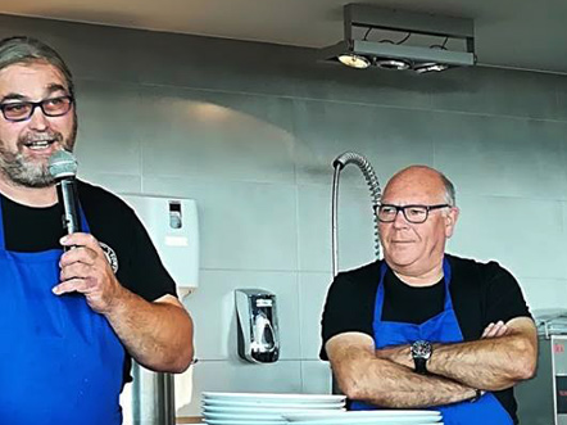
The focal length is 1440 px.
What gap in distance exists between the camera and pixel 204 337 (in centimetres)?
548

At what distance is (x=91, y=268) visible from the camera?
2.29 m

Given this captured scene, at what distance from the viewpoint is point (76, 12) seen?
5268 millimetres

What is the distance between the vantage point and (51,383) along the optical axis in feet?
8.04

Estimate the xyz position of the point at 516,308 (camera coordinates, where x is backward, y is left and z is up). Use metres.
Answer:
(-3.67, -0.58, -0.24)

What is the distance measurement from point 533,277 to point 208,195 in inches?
64.8

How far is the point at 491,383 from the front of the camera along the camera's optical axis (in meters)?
3.47

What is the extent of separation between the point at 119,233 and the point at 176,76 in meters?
2.92

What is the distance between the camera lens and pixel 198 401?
5.40 metres

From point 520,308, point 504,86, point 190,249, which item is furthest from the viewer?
point 504,86

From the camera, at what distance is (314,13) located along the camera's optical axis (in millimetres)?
5383

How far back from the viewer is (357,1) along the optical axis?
5.27 m

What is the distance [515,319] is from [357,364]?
0.42 m

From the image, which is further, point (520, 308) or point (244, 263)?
point (244, 263)

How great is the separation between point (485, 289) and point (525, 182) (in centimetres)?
286

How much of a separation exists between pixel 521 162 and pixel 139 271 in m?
3.98

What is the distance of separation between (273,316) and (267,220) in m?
0.40

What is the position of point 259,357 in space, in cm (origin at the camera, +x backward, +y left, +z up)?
(-549, 9, -55)

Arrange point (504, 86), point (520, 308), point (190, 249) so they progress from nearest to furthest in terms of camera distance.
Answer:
1. point (520, 308)
2. point (190, 249)
3. point (504, 86)

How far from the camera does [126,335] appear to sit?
253 centimetres

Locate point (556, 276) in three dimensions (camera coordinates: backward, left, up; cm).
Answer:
(-647, -120, -28)

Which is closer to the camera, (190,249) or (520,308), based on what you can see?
(520,308)

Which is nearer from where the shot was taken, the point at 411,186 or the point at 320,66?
the point at 411,186
